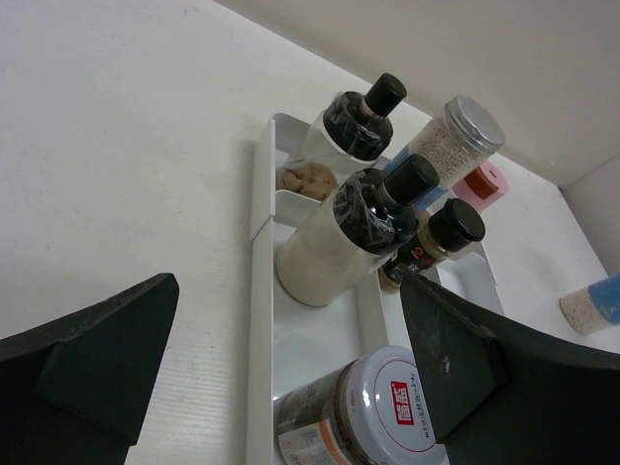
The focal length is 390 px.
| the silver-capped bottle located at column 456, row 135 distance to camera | 12.6 inches |
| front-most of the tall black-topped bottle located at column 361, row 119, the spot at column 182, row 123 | the tall black-topped bottle located at column 361, row 119 |
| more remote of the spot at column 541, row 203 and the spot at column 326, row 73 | the spot at column 541, row 203 |
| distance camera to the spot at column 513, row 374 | 2.8 inches |
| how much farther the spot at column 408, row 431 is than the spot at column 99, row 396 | 3.7 inches |
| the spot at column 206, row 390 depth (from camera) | 9.5 inches |
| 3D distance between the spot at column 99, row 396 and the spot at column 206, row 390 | 6.4 inches |
